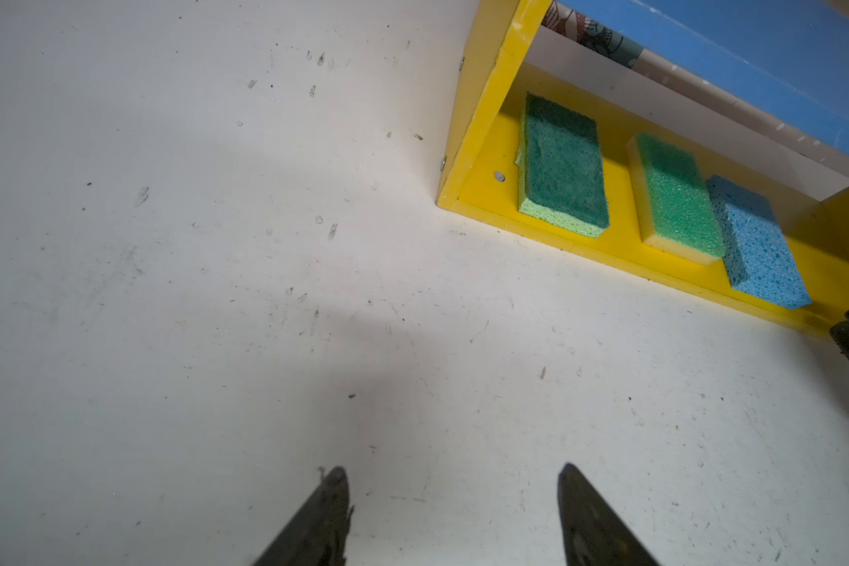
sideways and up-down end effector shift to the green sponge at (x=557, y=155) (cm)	8.4 right and 5.8 up
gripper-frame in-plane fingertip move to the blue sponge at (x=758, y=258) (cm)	28.0 right and 2.5 down
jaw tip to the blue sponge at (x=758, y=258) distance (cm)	35.7
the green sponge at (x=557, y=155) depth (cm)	26.3
